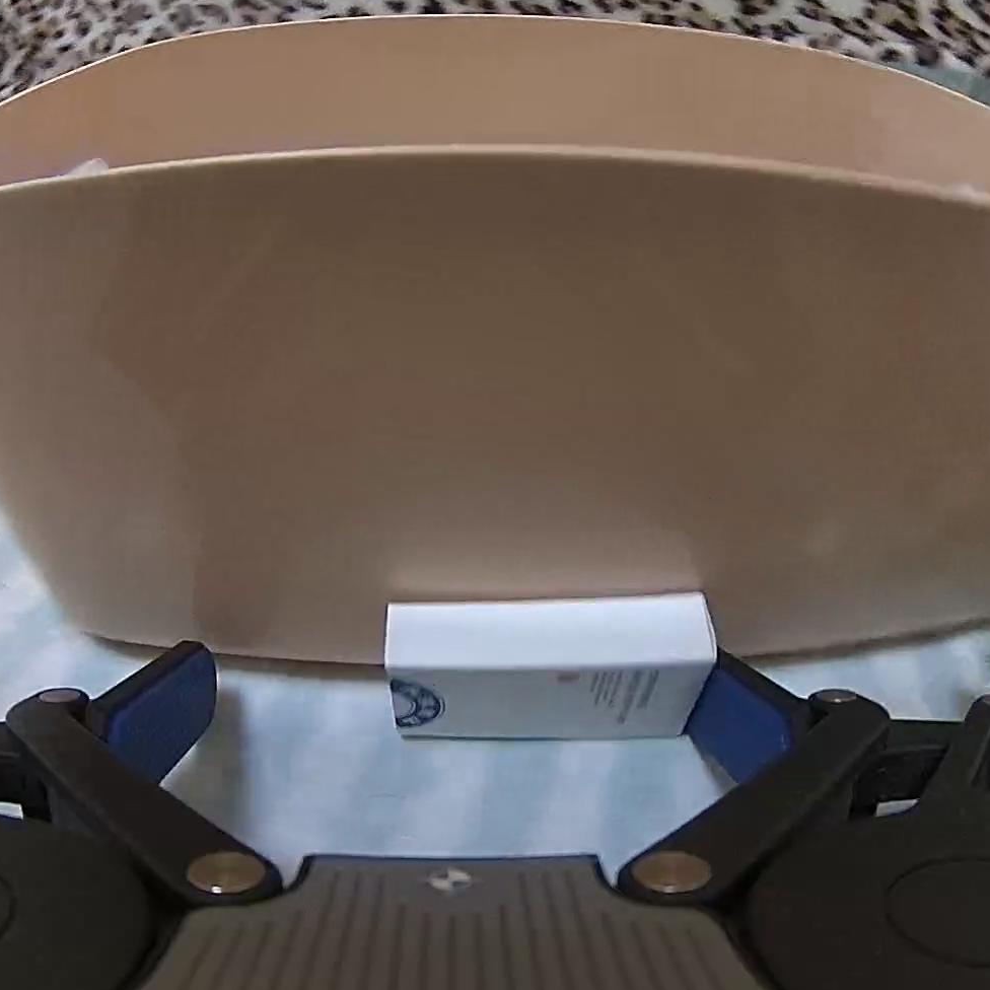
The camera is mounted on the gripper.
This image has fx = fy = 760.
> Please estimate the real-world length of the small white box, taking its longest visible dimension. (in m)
0.057
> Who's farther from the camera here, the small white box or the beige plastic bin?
small white box
